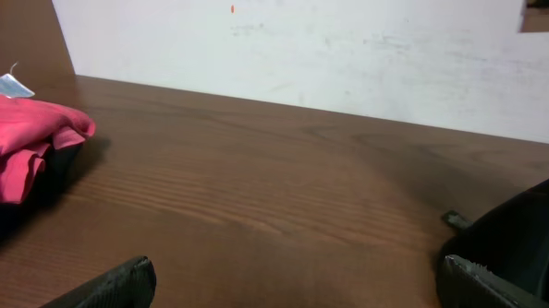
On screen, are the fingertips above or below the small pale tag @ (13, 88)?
Below
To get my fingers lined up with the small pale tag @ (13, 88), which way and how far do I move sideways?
Left: 33.1 centimeters
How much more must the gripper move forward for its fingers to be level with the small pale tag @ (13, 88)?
27.9 centimeters
